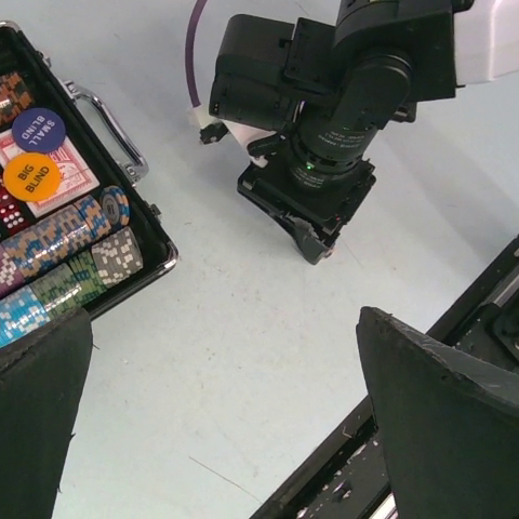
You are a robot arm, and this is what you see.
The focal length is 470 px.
the blue round button at (39, 130) z distance from camera (cm) ... 43.3
the blue round button at (39, 130) span across (cm) ... 4.7
width across the orange button at (32, 172) (cm) ... 4.9
the silver handle at (135, 167) range from camera (cm) ... 46.1
